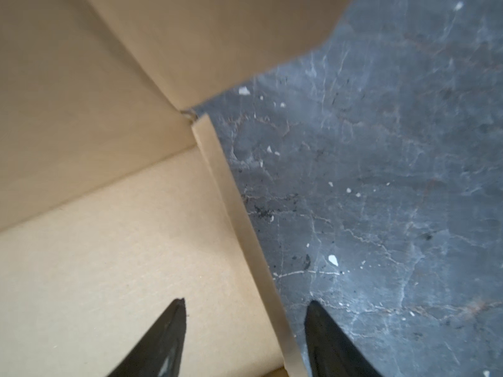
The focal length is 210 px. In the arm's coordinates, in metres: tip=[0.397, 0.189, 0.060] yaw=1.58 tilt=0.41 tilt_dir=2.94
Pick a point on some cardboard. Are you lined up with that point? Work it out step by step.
Cardboard: at (103, 220)
Where the gripper would land: (243, 265)
Error right in the picture ≈ -0.088 m
Error up in the picture ≈ 0.029 m
Picture right, in the arm's axes = (cos(yaw), sin(yaw)) = (cos(1.58), sin(1.58)) = (-0.009, 1.000)
Picture up, in the arm's axes = (-sin(yaw), cos(yaw)) = (-1.000, -0.009)
Move = error right × picture right + error up × picture up = -0.088 × (-0.009, 1.000) + 0.029 × (-1.000, -0.009) = (-0.028, -0.088) m
Target = tip + move = (0.397, 0.189) + (-0.028, -0.088) = (0.369, 0.101) m
Distance to move = √((-0.028)² + (-0.088)²) = 0.092 m
Lined up (within 0.02 m)? 0.092 ≥ 0.02, so no
